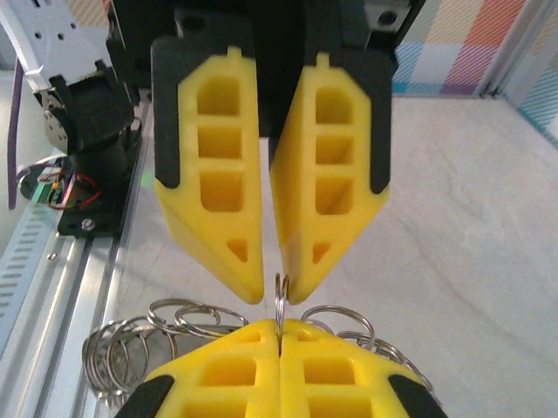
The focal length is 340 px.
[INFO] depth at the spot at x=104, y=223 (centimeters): 39.7
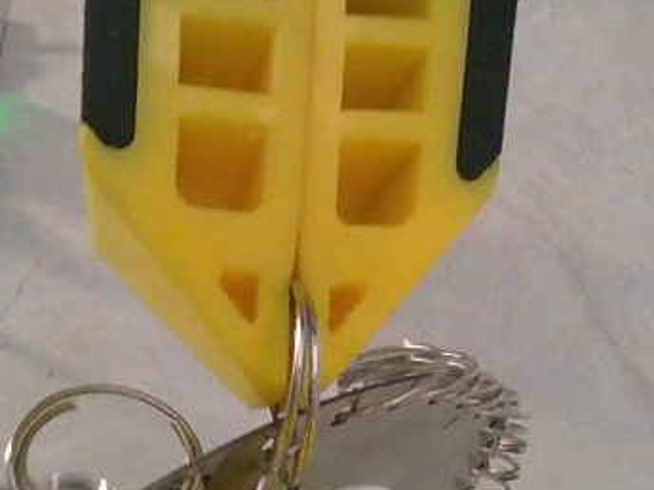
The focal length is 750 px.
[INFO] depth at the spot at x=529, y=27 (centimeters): 60.8
